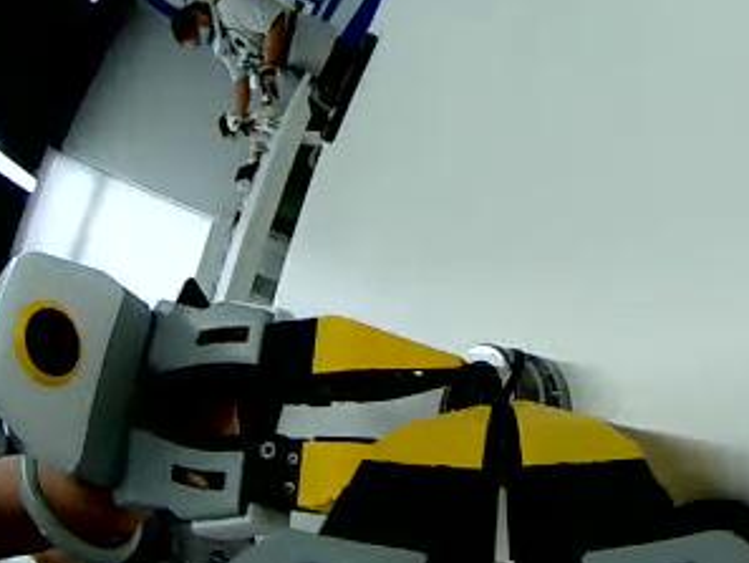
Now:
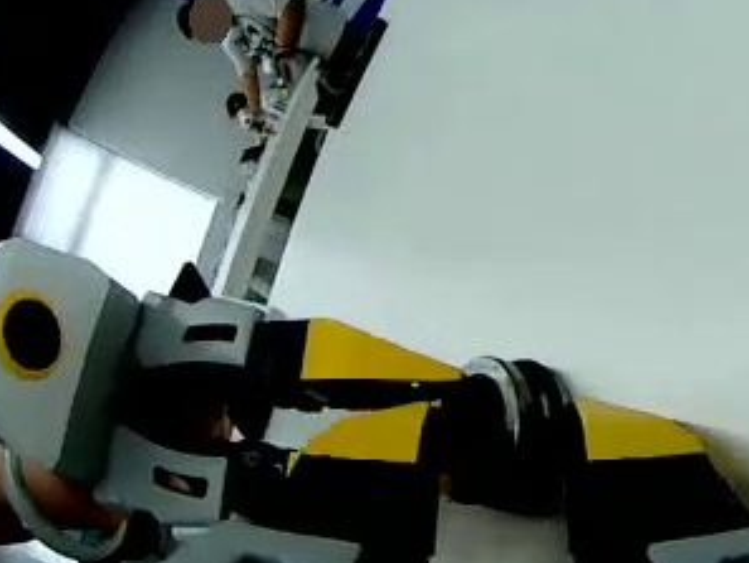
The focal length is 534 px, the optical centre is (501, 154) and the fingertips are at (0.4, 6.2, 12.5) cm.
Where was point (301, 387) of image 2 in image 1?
[312, 382]
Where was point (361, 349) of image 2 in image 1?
[368, 342]
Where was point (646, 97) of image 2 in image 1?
[628, 96]
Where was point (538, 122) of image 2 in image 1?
[528, 123]
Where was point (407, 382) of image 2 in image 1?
[411, 371]
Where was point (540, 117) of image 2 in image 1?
[530, 118]
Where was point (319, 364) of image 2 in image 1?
[328, 359]
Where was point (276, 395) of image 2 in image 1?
[287, 392]
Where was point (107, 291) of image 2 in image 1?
[121, 299]
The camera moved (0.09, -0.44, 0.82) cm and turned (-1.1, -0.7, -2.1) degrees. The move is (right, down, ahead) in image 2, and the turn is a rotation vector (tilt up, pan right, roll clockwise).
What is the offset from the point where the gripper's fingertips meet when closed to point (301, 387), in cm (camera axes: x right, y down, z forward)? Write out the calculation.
In image 1: (312, 382)
Lens distortion: too large to triangulate
Estimated depth ~ 13.9 cm
Right of the camera ~ -5.9 cm
Down from the camera ~ 6.9 cm
Offset = (right, down, depth) - fingertips = (-5.9, 6.9, 13.9) - (0.4, 6.2, 12.5) = (-6.3, 0.7, 1.4) cm
Between the fingers? no
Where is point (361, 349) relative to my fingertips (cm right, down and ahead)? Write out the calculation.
In image 1: (368, 342)
Lens distortion: too large to triangulate
Estimated depth ~ 14.3 cm
Right of the camera ~ -4.0 cm
Down from the camera ~ 5.6 cm
Offset = (right, down, depth) - fingertips = (-4.0, 5.6, 14.3) - (0.4, 6.2, 12.5) = (-4.4, -0.6, 1.8) cm
Between the fingers? no
